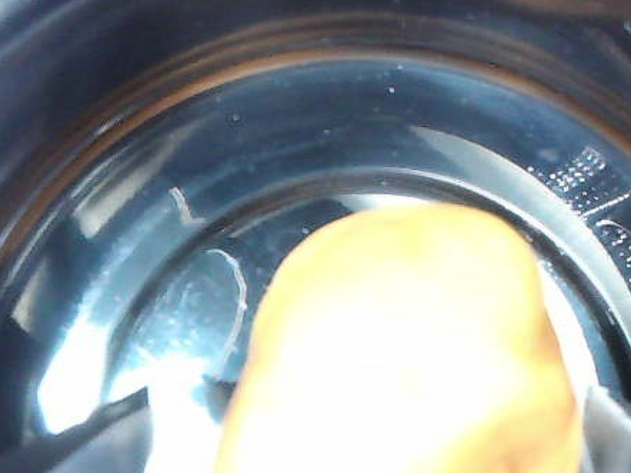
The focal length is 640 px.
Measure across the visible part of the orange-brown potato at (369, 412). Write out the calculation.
Physical span ≈ 5.9 cm
Endpoints: (226, 412), (581, 412)
Apparent span = 581 − 226 = 355 px
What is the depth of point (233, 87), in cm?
14.3
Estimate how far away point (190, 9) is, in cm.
11.9
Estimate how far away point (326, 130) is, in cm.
15.7
